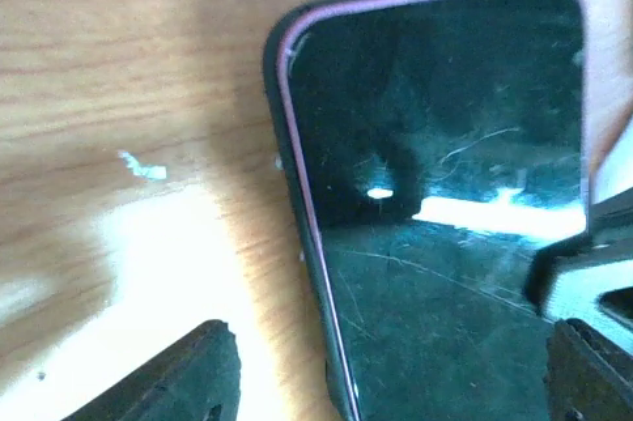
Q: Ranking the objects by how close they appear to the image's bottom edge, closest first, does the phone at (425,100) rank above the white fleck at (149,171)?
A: no
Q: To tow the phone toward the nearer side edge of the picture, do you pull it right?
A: yes
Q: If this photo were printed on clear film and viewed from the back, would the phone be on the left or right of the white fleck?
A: left
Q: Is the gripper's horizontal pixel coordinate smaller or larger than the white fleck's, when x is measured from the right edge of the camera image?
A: smaller
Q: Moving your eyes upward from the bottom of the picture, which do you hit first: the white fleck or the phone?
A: the white fleck
